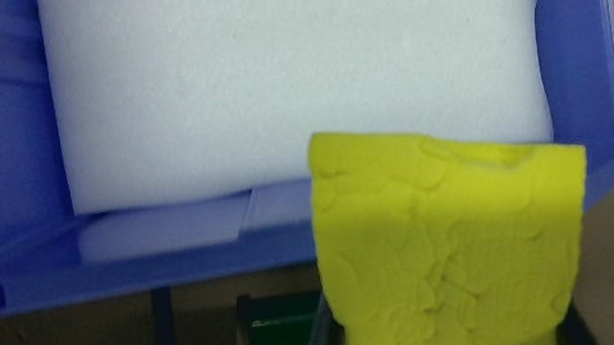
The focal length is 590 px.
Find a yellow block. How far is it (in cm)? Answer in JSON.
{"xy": [447, 239], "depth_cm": 13.4}
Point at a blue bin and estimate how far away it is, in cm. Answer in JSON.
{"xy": [49, 257], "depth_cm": 21.7}
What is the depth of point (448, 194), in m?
0.134
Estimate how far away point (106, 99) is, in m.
0.287
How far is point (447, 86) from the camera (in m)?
0.317
